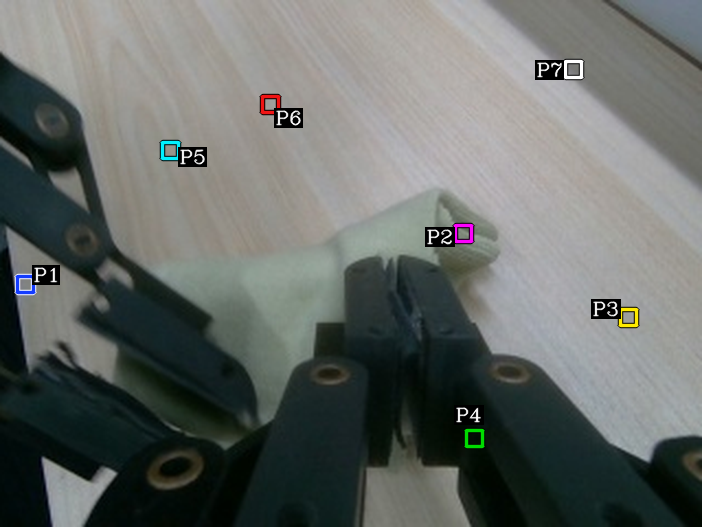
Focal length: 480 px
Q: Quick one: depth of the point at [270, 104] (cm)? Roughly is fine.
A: ~19 cm
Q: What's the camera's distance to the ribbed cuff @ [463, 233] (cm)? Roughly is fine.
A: ~11 cm
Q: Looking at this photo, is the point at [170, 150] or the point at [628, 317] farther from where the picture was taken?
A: the point at [170, 150]
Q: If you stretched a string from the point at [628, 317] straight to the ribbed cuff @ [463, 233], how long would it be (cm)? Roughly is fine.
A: ~6 cm
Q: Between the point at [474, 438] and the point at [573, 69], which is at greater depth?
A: the point at [573, 69]
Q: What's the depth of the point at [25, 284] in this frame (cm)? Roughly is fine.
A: ~17 cm
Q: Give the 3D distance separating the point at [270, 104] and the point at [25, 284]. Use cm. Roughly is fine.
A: ~11 cm
